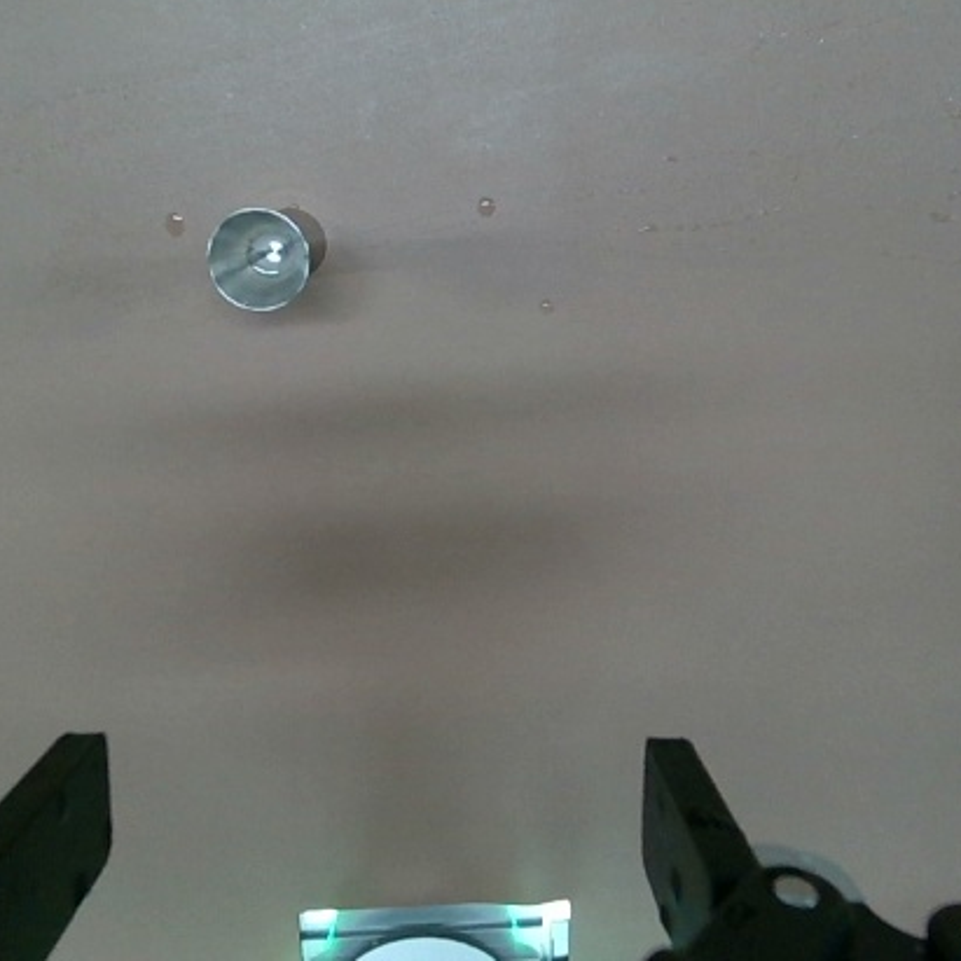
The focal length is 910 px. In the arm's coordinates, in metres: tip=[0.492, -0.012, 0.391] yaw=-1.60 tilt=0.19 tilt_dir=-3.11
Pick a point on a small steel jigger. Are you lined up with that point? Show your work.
Small steel jigger: pixel (263, 260)
Where the gripper would land: (412, 332)
Error right in the picture ≈ -0.067 m
Error up in the picture ≈ 0.057 m
Picture right, in the arm's axes = (cos(yaw), sin(yaw)) = (cos(-1.60), sin(-1.60)) = (-0.029, -1.000)
Picture up, in the arm's axes = (-sin(yaw), cos(yaw)) = (1.000, -0.029)
Move = error right × picture right + error up × picture up = -0.067 × (-0.029, -1.000) + 0.057 × (1.000, -0.029) = (0.059, 0.065) m
Goal = tip + move = (0.492, -0.012) + (0.059, 0.065) = (0.551, 0.053) m
Distance to move = √(0.059² + 0.065²) = 0.088 m
Lined up (within 0.02 m)? 0.088 ≥ 0.02, so no
